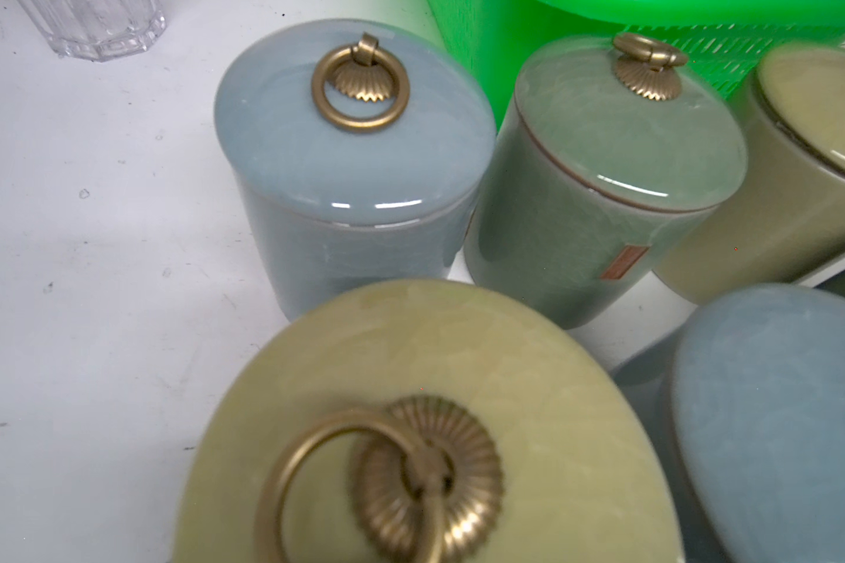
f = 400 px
the grey-blue tea canister at (812, 419) side relative to gripper (left/right) ... right
the bright green basket at (726, 4) forward offset from the fingertips along the tool axis ... 121 millimeters
TCP lateral offset to the bright green basket at (726, 4) ... right by 119 millimeters
the grey-blue tea canister at (812, 419) camera distance ... 75 millimeters
